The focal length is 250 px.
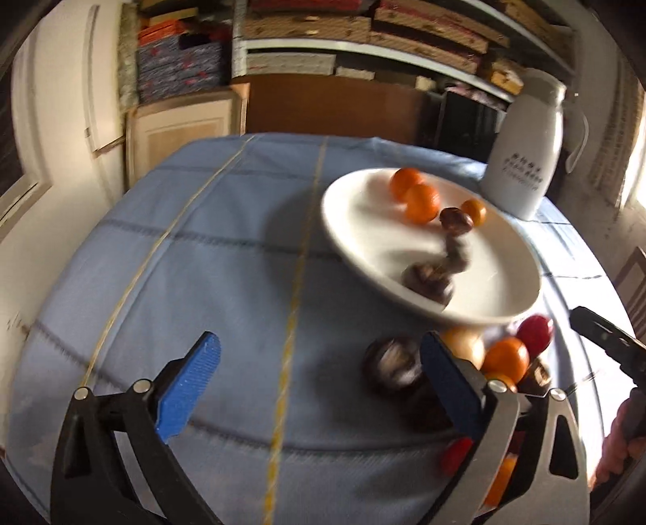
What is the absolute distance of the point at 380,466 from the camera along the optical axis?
109 mm

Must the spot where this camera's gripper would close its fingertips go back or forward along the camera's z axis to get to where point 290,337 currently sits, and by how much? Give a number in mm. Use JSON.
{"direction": "forward", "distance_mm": 41}

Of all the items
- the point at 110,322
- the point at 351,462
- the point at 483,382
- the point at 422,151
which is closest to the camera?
the point at 483,382

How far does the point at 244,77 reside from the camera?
32.92 inches

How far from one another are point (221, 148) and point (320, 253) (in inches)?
14.08

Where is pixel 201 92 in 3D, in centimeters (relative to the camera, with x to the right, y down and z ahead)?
(-53.4, -78.3, 82.6)

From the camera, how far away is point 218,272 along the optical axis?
208mm

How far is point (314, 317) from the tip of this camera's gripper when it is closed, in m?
0.055

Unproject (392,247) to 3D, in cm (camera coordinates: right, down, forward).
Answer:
(7.4, -1.8, 24.3)

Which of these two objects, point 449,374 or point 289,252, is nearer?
point 449,374

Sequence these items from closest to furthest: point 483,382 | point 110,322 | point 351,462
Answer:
1. point 483,382
2. point 351,462
3. point 110,322

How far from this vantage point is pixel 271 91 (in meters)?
0.885

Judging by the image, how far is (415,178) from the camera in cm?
28.1

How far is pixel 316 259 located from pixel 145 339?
166 millimetres

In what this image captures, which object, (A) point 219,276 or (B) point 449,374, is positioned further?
(A) point 219,276

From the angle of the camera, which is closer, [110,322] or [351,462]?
[351,462]

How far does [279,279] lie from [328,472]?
0.154 m

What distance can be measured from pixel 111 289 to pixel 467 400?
0.275 meters

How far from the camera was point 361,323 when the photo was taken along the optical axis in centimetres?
18.4

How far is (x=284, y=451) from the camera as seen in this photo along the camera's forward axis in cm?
11.4

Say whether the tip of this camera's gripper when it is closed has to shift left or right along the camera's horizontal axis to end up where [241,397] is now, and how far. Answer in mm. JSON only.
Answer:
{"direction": "left", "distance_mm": 49}

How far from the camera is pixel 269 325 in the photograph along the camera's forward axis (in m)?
0.176

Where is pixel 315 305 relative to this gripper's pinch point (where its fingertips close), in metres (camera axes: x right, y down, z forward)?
(-0.003, -0.004, 0.062)

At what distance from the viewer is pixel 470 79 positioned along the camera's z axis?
30.40 inches

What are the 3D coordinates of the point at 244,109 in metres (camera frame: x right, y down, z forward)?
(-0.325, -0.677, 0.883)

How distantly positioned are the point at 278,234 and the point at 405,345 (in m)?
0.163

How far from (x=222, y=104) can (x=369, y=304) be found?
1087 mm
